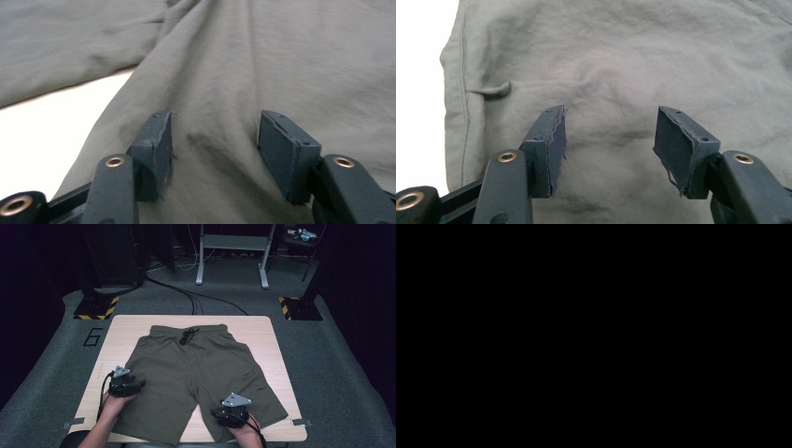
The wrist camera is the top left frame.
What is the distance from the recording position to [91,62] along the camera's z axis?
197 mm
